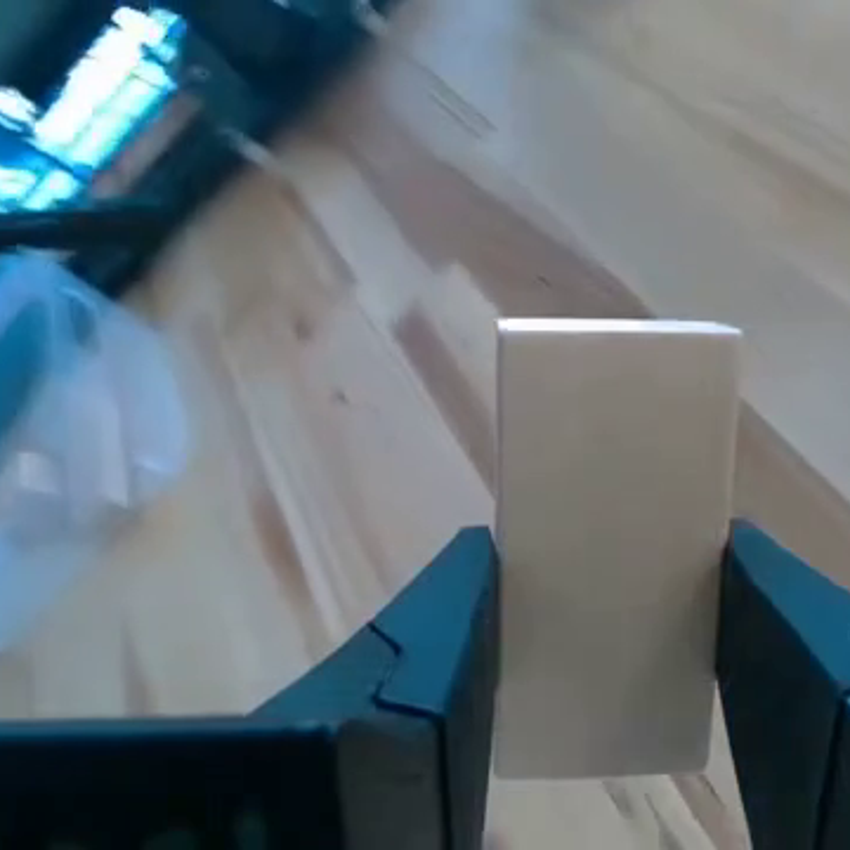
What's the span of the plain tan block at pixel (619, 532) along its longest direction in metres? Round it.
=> 0.06 metres
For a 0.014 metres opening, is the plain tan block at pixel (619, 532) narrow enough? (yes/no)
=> no
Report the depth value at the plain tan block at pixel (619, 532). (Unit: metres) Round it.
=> 0.09 metres
